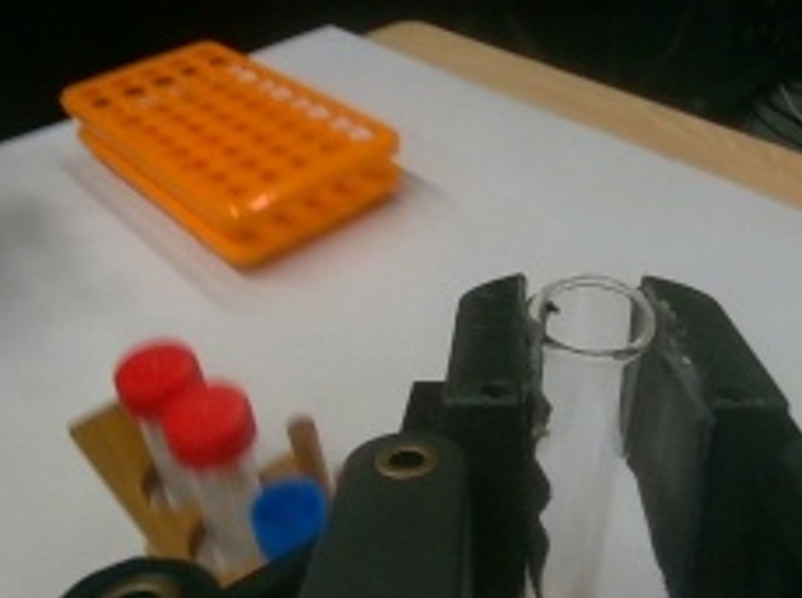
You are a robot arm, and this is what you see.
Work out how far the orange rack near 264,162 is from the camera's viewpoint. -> around 0.446 m
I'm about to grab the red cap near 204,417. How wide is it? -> around 0.021 m
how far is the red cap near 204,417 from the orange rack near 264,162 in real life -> around 0.297 m
